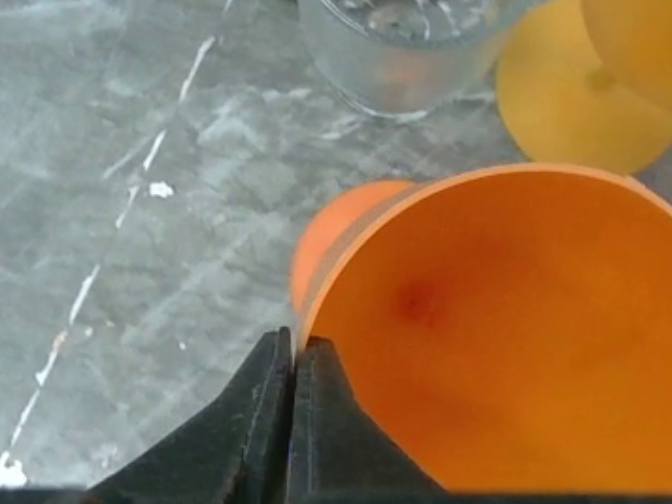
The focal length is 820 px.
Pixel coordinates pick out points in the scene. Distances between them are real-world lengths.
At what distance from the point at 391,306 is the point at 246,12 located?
0.560 feet

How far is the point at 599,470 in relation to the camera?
0.166 meters

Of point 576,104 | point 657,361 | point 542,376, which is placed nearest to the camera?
point 657,361

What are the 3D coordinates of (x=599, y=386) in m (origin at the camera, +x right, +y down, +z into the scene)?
(0.056, 0.028, 0.173)

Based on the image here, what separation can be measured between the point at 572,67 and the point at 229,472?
27.2 centimetres

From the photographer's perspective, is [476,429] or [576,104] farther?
[576,104]

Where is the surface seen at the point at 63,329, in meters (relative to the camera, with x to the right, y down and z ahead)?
(-0.105, 0.030, 0.314)

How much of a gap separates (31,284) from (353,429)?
0.816 feet

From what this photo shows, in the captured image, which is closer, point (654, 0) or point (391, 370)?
point (654, 0)

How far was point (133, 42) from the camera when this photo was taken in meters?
0.321

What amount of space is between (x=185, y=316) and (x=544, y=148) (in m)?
0.153

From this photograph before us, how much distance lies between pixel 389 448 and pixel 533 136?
24.5 centimetres

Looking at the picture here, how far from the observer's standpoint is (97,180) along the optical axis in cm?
31.8

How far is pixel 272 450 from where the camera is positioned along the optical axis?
96 mm

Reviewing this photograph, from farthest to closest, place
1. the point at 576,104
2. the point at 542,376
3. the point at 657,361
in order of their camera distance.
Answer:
1. the point at 576,104
2. the point at 542,376
3. the point at 657,361

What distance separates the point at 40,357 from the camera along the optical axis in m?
0.314

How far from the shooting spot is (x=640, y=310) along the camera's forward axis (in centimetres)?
16.3

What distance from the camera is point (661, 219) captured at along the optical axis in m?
0.144

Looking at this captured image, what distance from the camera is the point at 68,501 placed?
34 millimetres

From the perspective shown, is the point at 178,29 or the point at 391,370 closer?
the point at 391,370

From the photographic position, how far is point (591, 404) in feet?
0.571

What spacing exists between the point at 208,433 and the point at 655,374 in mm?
102

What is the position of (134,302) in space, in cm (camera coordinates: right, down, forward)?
(-7.7, 2.0, 31.5)
